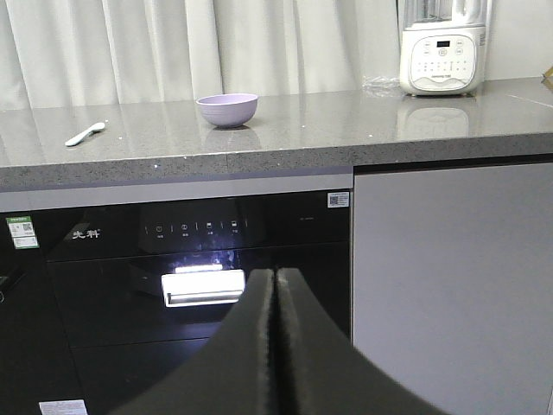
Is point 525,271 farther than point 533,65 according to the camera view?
No

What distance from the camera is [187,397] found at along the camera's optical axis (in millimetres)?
63

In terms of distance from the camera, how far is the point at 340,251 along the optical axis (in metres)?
0.850

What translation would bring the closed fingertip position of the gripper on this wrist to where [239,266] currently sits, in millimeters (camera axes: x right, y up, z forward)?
(-72, -110, 734)

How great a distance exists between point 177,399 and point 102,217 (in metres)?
0.802

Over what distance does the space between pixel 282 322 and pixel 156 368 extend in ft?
3.116

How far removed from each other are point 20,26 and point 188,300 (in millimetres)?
971

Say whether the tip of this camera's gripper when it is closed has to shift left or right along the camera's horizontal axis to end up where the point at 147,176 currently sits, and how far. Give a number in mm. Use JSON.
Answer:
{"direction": "left", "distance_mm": 225}

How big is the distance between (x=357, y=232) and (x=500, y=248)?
279 mm

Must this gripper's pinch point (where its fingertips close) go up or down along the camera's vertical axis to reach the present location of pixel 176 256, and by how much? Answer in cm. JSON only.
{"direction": "down", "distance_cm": 8.8}

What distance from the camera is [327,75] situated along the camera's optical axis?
1344 millimetres

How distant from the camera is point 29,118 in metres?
1.186

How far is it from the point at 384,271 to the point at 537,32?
93.2 cm

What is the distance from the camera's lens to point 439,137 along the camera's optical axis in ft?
2.492

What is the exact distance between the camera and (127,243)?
82.6cm

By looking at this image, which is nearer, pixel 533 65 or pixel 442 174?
pixel 442 174

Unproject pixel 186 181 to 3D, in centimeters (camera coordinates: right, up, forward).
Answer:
(-16.1, 2.5, 77.5)

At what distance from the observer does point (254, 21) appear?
4.200 feet

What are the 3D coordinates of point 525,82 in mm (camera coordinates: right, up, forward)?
(703, 319, 1244)

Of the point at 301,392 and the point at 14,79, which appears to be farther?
the point at 14,79

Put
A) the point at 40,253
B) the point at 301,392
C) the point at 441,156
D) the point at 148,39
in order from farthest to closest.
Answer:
1. the point at 148,39
2. the point at 40,253
3. the point at 441,156
4. the point at 301,392

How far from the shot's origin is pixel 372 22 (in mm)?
1301

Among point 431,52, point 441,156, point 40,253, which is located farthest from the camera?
point 431,52

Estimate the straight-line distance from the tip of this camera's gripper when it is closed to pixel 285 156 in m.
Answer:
0.639

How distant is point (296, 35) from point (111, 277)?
868 mm

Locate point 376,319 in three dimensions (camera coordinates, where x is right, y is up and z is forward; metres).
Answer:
(0.206, -0.258, 0.910)

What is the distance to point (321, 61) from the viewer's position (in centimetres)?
132.8
